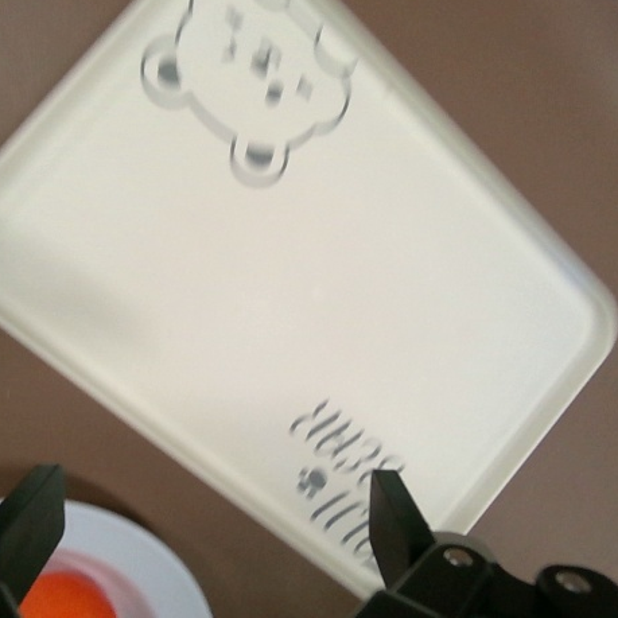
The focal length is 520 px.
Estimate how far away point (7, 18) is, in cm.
28.4
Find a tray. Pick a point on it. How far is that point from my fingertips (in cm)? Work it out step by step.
Where the fingertips would meet: pixel (217, 498), depth ~ 16.4 cm
Tray: pixel (273, 280), depth ~ 32.1 cm
Forward = object depth - fingertip depth = 32.1 - 16.4 = 15.7 cm
Right of the fingertips ~ 2.5 cm
Down from the fingertips ~ -7.4 cm
Distance = sqrt(forward**2 + right**2 + down**2) = sqrt(15.7**2 + 2.5**2 + (-7.4)**2) = 17.5 cm
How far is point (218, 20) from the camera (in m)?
0.30
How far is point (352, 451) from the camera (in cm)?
34.0
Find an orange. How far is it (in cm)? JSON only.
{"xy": [65, 599], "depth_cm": 30.3}
